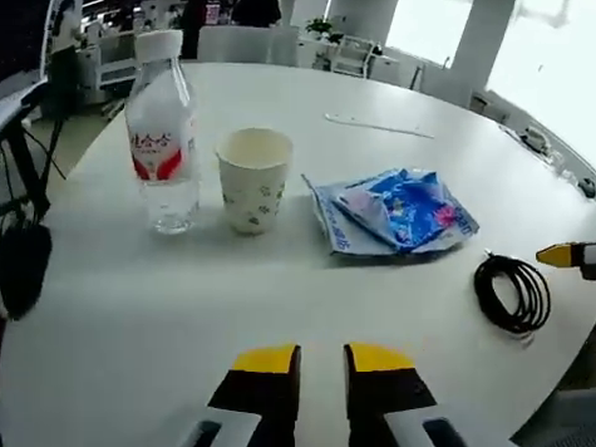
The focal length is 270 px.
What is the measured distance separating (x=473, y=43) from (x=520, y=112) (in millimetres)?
1083

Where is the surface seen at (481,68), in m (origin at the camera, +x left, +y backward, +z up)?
(-2.026, -2.094, 1.804)

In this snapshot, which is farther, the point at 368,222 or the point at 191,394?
the point at 368,222

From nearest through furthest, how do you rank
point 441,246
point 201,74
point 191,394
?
1. point 191,394
2. point 441,246
3. point 201,74

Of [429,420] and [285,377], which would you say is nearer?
[429,420]

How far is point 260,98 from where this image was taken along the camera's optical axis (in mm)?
551

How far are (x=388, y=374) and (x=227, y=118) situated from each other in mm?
467

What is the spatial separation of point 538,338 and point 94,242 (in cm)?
49.4

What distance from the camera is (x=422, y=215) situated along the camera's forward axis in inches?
11.37

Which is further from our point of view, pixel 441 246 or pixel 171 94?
pixel 441 246

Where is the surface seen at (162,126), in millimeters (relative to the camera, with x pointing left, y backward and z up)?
(96, -160, 68)

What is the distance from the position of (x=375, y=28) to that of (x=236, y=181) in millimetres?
5177

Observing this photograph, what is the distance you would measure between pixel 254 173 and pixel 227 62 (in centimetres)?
99.4

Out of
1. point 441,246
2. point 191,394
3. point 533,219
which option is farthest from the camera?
point 533,219

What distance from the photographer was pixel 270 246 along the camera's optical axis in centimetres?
24.3

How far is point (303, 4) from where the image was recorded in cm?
383.4

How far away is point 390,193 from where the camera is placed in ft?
0.88

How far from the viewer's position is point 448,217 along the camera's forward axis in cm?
29.2

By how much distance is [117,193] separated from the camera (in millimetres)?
261

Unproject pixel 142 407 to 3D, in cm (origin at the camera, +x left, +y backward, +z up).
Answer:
(10.6, -12.0, -11.8)

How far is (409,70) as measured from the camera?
3195 millimetres

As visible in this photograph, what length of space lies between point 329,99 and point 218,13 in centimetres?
296.1

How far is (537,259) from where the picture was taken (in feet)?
0.70
